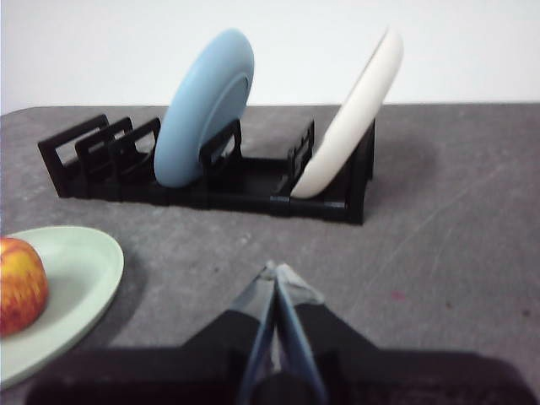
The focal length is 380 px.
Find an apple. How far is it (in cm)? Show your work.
Pixel: (18, 283)
Edges: (24, 240), (24, 329)
Size in the image = 329 - 240 = 89 px
True size ~ 6.9 cm
Depth = focal length * true size / size in the image = 380 * 6.9 / 89 = 29.5 cm
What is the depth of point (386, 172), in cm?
49.8
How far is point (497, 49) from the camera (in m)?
0.663
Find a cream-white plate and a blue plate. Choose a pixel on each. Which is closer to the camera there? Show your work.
Cream-white plate: at (353, 118), depth ~ 32.4 cm
Blue plate: at (203, 106), depth ~ 37.2 cm
Compare the depths: 32.4 < 37.2
Closer to the camera: cream-white plate
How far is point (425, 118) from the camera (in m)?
0.652
